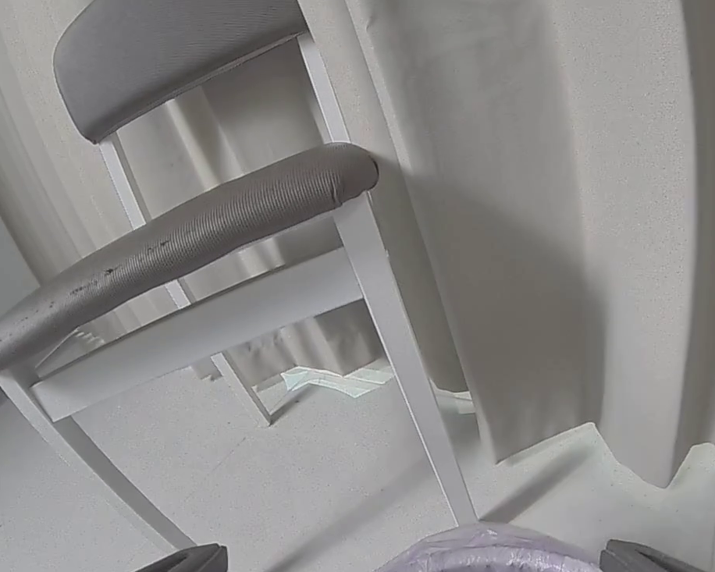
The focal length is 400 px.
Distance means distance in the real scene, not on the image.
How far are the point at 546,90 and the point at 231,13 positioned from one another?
0.42 meters

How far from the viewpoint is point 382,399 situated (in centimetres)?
72.0

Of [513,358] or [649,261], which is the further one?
[513,358]

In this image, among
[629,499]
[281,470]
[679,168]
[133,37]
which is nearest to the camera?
[679,168]

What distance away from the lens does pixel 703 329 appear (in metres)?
0.26

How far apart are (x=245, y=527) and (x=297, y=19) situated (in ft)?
2.41

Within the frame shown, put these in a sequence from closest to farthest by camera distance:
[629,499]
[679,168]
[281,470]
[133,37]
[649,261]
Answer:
1. [679,168]
2. [649,261]
3. [629,499]
4. [133,37]
5. [281,470]

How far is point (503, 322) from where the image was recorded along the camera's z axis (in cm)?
40.2

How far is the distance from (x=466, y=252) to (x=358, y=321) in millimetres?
412

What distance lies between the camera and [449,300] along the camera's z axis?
0.39 m

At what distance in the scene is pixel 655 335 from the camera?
11.19 inches

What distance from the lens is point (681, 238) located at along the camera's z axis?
0.753 ft

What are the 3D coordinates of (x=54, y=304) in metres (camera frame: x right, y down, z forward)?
(-0.212, 0.006, 0.250)

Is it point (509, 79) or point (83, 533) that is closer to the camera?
point (509, 79)

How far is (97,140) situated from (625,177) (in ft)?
2.24

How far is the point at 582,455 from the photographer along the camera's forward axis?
453 mm

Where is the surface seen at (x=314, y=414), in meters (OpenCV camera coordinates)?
(-0.086, 0.245, 0.756)

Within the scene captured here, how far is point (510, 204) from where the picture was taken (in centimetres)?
35.2

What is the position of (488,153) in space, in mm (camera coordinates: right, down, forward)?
(110, -117, 334)

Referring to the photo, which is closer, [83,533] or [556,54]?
[556,54]

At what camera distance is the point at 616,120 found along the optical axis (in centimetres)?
25.5

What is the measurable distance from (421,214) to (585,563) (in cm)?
29.4

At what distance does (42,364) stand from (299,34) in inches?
20.02
